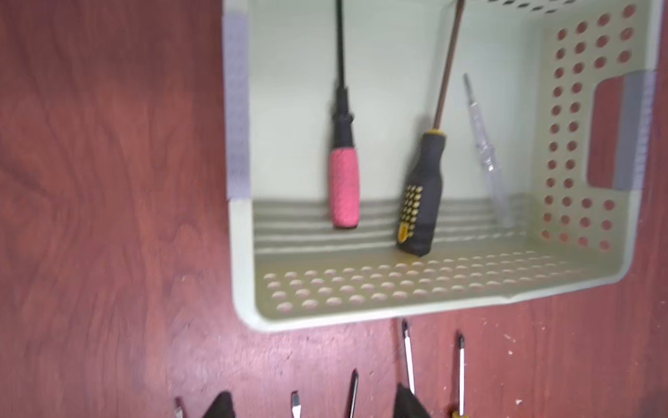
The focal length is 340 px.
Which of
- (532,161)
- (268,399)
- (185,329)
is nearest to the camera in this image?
(185,329)

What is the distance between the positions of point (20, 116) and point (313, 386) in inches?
10.63

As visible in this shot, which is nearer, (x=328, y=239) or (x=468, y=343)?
(x=328, y=239)

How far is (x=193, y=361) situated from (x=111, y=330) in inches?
2.34

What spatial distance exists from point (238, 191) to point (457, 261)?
19.1cm

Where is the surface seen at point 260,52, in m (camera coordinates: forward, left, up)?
(0.233, 0.052, 0.102)

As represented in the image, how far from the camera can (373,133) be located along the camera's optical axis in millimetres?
271

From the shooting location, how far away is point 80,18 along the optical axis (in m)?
0.198

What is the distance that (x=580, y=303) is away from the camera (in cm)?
37.9

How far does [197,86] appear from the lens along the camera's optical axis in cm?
22.4

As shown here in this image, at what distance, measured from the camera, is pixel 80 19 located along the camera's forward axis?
0.198 m

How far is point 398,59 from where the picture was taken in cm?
27.0

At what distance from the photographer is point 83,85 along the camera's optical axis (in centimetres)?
20.2

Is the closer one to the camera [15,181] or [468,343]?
[15,181]

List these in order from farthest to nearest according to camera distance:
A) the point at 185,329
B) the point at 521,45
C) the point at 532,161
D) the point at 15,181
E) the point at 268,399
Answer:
the point at 532,161, the point at 521,45, the point at 268,399, the point at 185,329, the point at 15,181

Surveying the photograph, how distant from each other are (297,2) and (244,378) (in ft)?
0.870

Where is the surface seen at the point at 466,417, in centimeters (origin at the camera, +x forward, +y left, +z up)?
(33.0, -12.5, -18.6)

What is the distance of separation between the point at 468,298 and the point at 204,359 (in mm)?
190

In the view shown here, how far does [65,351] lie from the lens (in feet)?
0.709

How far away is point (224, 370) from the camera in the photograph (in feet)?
0.835

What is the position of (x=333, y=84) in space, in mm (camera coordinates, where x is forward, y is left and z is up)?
(254, 1, 88)

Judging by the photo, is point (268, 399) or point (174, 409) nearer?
point (174, 409)

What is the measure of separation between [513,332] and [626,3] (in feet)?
0.904
